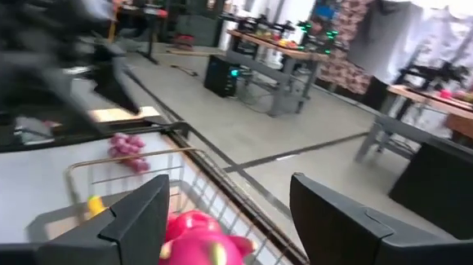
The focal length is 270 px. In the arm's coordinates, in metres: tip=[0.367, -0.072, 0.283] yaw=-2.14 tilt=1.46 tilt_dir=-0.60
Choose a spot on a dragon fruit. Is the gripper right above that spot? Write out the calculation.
Dragon fruit: at (204, 251)
Where the gripper would land: below the image
Offset right in the image ≈ 0.013 m
Offset up in the image ≈ 0.089 m
Image right, in the arm's axes = (cos(yaw), sin(yaw)) = (cos(-2.14), sin(-2.14)) = (-0.539, -0.842)
Image up, in the arm's axes = (-sin(yaw), cos(yaw)) = (0.842, -0.539)
Move = offset right · image right + offset up · image up = 0.013 · (-0.539, -0.842) + 0.089 · (0.842, -0.539) = (0.068, -0.059) m
New position = tip + move = (0.367, -0.072) + (0.068, -0.059) = (0.435, -0.131) m
Length of the move = √(0.068² + (-0.059)²) = 0.090 m
Lined up (within 0.02 m)? 0.090 ≥ 0.02, so no
